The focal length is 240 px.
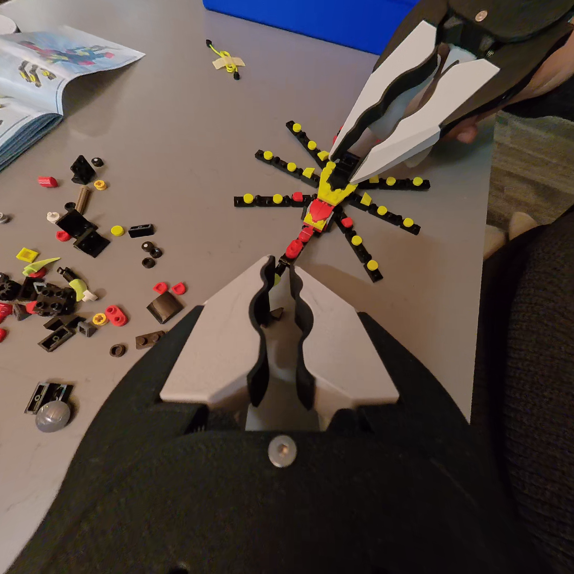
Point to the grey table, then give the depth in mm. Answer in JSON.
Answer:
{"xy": [186, 131], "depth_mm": 230}

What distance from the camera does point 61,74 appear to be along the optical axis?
21.5 centimetres

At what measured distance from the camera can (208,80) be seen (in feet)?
0.864

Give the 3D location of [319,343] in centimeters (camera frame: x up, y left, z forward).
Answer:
(-1.9, -1.1, 8.1)

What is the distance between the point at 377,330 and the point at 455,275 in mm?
155

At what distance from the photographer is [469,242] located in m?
0.212

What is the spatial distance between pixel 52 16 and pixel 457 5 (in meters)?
0.423

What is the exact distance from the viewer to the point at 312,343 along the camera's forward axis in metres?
0.080

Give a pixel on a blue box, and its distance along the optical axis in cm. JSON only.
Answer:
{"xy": [310, 21], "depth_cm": 30.5}

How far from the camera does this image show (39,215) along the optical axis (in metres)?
0.181

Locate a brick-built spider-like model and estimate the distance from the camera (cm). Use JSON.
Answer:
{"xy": [329, 202], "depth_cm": 18.8}

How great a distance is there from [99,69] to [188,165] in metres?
0.144

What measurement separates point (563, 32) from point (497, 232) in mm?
192

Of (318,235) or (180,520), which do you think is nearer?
(180,520)

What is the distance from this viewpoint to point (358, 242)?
0.622ft

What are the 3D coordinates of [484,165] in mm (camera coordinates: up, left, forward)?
(128, -208, 254)

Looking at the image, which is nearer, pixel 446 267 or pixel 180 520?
pixel 180 520

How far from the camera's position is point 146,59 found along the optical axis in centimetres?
26.6

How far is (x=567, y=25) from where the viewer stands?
0.134 m

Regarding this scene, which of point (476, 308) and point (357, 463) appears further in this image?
point (476, 308)

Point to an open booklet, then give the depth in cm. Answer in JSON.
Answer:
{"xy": [46, 83], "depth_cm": 21.2}
